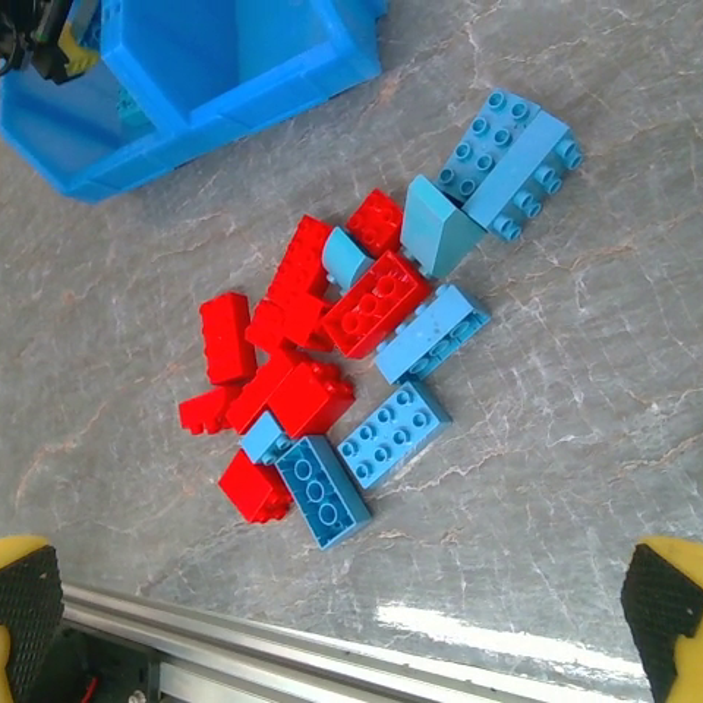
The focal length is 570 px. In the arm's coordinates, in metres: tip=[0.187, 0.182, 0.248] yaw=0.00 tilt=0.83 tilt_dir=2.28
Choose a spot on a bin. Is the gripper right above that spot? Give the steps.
Bin: at (157, 169)
Going straight down, the gripper lands at: (612, 473)
Gap right in the image: about -0.317 m
Gap up in the image: about 0.230 m
Image right, in the arm's axes = (cos(yaw), sin(yaw)) = (cos(0.00), sin(0.00)) = (1.000, 0.000)
Image up, in the arm's axes = (-sin(yaw), cos(yaw)) = (0.000, 1.000)
Move = gap right * image right + gap up * image up = -0.317 * (1.000, 0.000) + 0.230 * (0.000, 1.000) = (-0.317, 0.230) m
Target = tip + move = (0.187, 0.182) + (-0.317, 0.230) = (-0.130, 0.412) m
Distance to move = sqrt((-0.317)^2 + 0.230^2) = 0.392 m
Lined up (within 0.02 m)? 0.392 >= 0.02, so no
